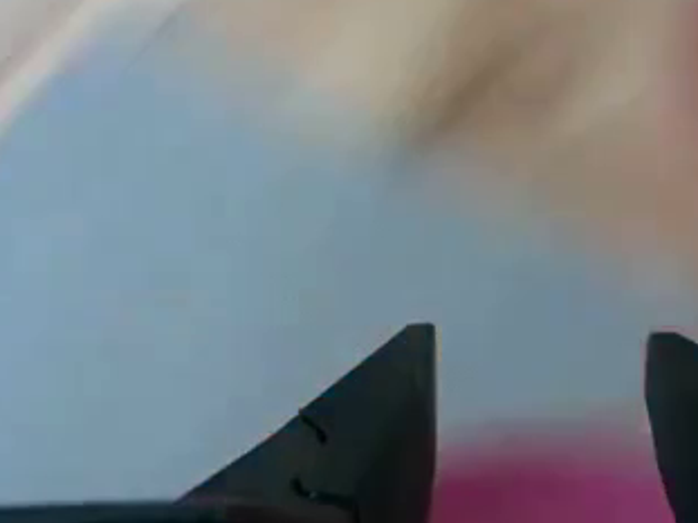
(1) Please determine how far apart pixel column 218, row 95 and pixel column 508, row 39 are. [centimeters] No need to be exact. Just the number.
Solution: 10
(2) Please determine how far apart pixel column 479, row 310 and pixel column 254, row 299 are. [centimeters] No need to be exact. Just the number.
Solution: 7
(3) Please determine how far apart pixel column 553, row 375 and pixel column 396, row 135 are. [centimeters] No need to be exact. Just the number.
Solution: 9
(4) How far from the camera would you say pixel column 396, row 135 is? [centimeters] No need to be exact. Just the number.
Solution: 24
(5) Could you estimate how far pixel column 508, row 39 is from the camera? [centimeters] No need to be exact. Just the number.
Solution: 24
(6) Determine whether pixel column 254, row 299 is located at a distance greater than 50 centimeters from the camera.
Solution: No
